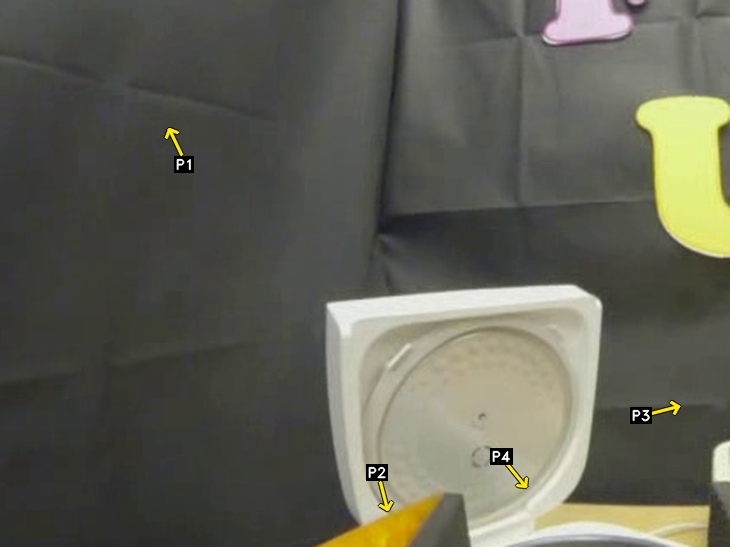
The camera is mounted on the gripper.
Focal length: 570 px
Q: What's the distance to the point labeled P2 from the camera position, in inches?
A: Its depth is about 17 inches.
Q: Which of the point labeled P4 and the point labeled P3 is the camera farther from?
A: The point labeled P3 lies farther out.
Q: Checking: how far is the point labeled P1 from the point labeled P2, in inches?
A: 27 inches
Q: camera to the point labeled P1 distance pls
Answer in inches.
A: Its depth is about 32 inches.
